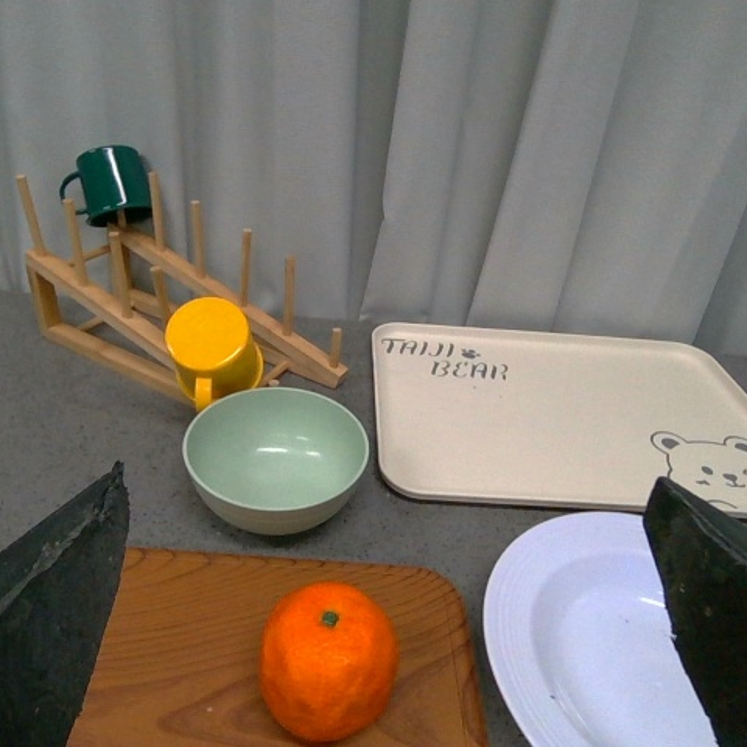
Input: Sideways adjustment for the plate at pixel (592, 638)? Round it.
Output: 0.16 metres right
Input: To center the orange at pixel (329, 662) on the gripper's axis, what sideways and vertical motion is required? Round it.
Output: 0.01 metres left, 0.20 metres down
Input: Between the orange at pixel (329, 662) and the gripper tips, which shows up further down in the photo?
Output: the orange at pixel (329, 662)
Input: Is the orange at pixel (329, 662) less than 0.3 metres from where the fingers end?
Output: yes
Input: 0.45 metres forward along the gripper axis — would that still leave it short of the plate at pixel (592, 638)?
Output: no
